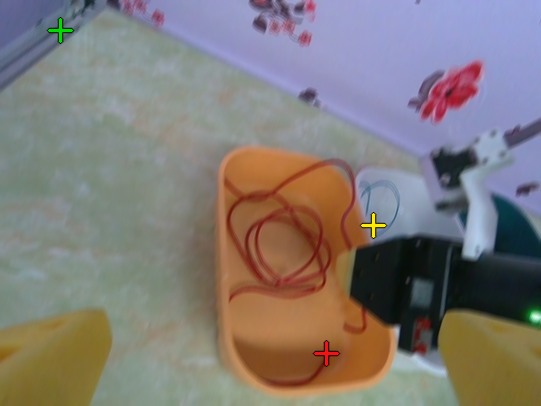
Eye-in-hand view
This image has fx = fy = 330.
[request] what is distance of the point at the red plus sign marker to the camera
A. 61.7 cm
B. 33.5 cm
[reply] B.
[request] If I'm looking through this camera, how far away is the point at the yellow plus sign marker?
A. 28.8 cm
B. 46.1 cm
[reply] B.
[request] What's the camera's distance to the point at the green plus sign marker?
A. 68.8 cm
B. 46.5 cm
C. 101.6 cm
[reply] B.
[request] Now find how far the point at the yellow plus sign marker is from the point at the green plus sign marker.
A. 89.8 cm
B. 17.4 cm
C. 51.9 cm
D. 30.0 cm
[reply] C.
